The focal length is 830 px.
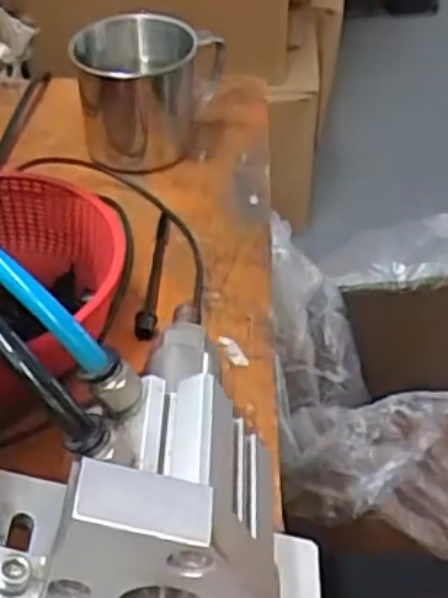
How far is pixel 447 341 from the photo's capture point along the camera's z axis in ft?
3.36

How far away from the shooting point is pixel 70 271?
43.8 cm

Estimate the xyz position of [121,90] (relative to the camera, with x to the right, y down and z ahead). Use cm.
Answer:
(-5.9, -11.9, 48.2)

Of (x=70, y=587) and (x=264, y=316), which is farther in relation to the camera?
(x=264, y=316)

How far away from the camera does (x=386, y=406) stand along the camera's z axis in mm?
721

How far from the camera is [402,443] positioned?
27.82 inches

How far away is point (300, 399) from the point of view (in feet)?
2.39

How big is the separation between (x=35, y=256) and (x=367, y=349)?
661mm

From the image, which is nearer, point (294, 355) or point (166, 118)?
point (166, 118)

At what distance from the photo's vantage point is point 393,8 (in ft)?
7.47

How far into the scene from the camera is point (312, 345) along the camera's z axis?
76.8cm

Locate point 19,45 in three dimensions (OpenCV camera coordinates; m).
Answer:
(-0.088, -0.109, 0.360)

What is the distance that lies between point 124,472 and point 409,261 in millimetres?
737

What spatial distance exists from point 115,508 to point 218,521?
32mm

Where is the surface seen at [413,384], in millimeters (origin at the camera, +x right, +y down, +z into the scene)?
(256, 117, 1132)

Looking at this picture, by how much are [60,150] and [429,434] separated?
0.39 m

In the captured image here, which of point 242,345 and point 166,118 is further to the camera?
point 166,118

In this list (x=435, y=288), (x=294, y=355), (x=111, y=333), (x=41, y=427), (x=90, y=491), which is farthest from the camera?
(x=435, y=288)

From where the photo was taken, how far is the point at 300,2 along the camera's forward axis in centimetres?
169.1

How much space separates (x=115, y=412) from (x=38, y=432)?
0.12 meters

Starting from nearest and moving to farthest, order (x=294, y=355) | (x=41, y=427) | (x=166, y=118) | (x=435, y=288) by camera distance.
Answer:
1. (x=41, y=427)
2. (x=166, y=118)
3. (x=294, y=355)
4. (x=435, y=288)

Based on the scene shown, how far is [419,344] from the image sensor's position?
1.03 metres

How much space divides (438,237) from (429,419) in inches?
11.51
